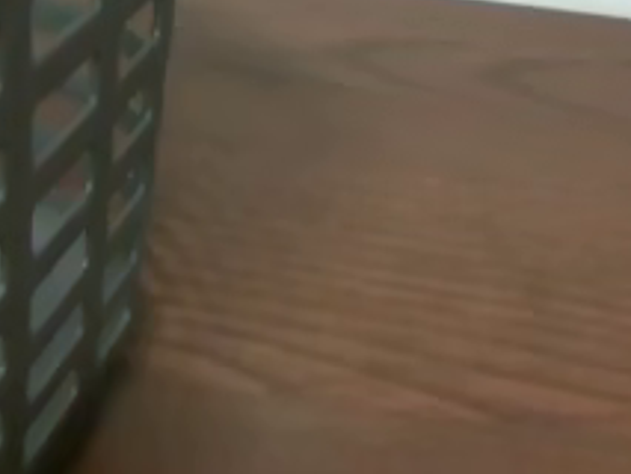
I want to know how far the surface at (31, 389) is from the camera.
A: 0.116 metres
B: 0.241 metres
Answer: B
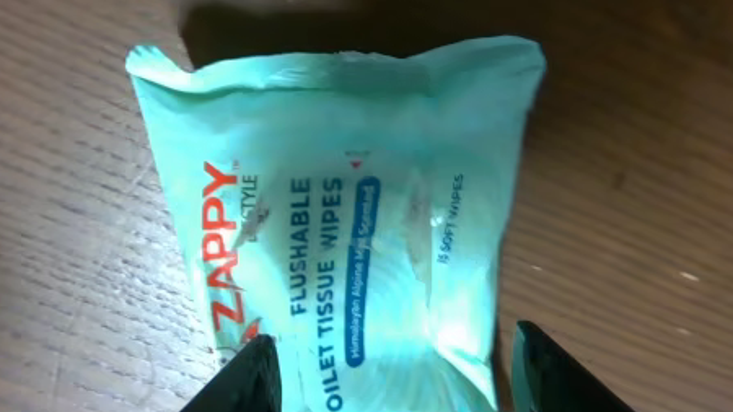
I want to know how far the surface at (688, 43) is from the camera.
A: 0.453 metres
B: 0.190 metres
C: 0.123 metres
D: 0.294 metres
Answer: C
